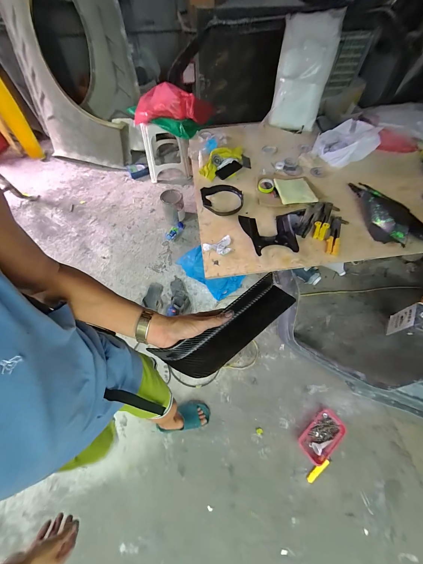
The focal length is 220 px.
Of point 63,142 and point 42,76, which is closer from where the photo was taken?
point 42,76

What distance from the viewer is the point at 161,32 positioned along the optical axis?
1721mm

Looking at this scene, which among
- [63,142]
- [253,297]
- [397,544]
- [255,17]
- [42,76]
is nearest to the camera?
[253,297]

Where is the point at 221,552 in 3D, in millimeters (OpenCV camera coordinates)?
(42, 1092, 903)

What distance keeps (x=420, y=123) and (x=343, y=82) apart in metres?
0.554

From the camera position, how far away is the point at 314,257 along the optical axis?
1061 millimetres

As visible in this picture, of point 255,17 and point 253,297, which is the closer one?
point 253,297

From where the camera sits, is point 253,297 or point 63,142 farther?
point 63,142

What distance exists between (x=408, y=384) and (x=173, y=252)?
143.3cm

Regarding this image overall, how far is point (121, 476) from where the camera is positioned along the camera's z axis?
102.5cm

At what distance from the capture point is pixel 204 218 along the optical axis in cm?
122.5

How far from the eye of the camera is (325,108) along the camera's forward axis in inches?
62.17

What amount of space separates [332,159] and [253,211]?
1.919ft

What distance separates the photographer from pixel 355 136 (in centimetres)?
132.8

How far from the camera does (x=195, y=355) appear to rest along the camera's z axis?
0.404m

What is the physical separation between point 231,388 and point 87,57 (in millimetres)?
2539

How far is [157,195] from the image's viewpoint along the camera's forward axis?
178.9 cm

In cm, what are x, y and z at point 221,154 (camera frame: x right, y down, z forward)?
(5.7, -76.5, 134.6)

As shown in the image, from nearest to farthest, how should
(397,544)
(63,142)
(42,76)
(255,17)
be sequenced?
(397,544) → (255,17) → (42,76) → (63,142)

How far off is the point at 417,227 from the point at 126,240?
66.64 inches

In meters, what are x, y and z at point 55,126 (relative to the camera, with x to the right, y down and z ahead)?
(-1.200, -1.194, 1.716)

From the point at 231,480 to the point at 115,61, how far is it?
8.676 feet

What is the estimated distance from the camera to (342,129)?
134.8 cm
